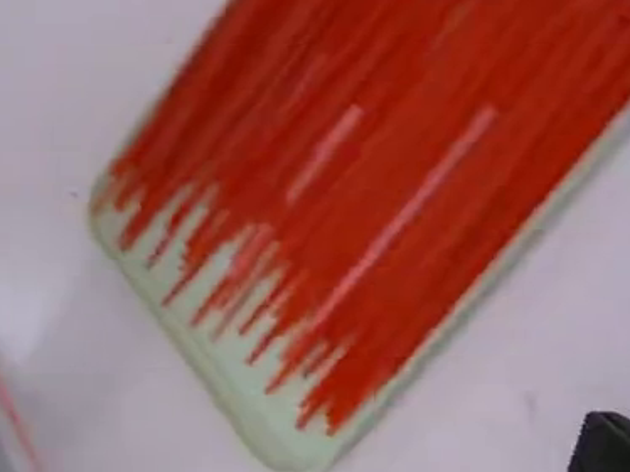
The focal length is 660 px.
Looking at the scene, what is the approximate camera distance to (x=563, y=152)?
322mm

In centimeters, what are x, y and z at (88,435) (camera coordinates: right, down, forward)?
(-15.1, 13.3, 43.1)

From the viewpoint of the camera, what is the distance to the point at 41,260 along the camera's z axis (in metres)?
0.495

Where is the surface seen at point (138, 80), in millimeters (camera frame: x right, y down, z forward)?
(-134, -118, 489)

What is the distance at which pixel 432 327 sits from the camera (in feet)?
1.094

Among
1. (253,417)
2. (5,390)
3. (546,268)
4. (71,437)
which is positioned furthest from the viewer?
(5,390)

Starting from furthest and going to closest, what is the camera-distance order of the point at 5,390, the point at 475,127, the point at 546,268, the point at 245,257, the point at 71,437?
the point at 5,390, the point at 71,437, the point at 245,257, the point at 475,127, the point at 546,268

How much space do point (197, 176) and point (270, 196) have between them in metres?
0.063

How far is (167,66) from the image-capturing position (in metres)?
0.476

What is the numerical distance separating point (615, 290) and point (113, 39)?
1.328 feet

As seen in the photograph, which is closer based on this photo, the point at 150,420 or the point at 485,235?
the point at 485,235

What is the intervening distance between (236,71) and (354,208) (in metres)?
0.137

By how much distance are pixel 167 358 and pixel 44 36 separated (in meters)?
0.331

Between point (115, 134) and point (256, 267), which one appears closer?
point (256, 267)

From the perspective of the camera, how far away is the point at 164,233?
43.9cm

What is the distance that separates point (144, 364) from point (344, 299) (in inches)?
5.86

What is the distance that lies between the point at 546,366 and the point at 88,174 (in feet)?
1.142

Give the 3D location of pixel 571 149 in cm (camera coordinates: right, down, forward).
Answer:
(12.0, -4.1, 32.1)

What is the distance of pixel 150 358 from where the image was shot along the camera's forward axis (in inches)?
16.62

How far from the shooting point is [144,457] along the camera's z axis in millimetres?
406

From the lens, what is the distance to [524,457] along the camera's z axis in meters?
0.308

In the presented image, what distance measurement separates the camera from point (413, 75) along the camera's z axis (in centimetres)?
37.3
